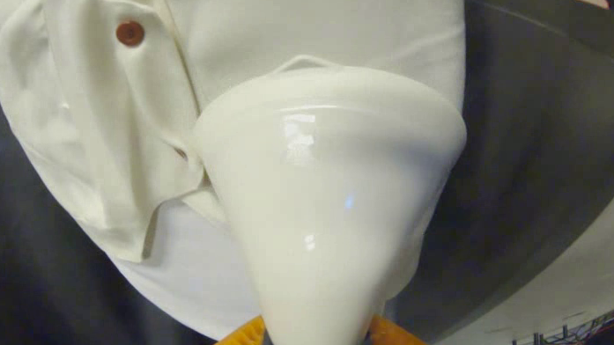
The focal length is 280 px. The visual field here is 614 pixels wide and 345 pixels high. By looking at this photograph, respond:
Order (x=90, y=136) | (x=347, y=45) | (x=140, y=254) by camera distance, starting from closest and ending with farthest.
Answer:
(x=347, y=45)
(x=90, y=136)
(x=140, y=254)

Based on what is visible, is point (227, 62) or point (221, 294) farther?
point (221, 294)

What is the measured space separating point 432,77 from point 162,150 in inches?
6.05

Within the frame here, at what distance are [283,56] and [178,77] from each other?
0.057m

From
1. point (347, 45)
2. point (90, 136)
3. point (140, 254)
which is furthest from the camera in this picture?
point (140, 254)

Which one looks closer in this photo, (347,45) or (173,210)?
(347,45)

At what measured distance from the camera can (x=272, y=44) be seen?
111 mm

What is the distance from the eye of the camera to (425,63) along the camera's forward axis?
0.348 feet

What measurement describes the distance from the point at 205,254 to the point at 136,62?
16.3cm

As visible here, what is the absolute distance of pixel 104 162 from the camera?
0.160m

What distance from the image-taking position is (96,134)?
0.148m

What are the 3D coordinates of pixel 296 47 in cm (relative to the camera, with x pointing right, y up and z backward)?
(-0.5, 6.1, -10.9)

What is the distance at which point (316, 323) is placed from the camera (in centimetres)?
9.3

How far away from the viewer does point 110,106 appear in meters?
0.140

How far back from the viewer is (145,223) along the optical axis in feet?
0.623

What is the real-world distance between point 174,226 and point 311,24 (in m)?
0.177

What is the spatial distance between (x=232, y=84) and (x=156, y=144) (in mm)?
71

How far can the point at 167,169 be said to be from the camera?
16.3 centimetres

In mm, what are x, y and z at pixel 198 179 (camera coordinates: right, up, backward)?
(-63, -4, -158)

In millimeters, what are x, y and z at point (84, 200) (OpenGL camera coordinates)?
(-199, -23, -191)

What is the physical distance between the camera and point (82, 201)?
193 millimetres
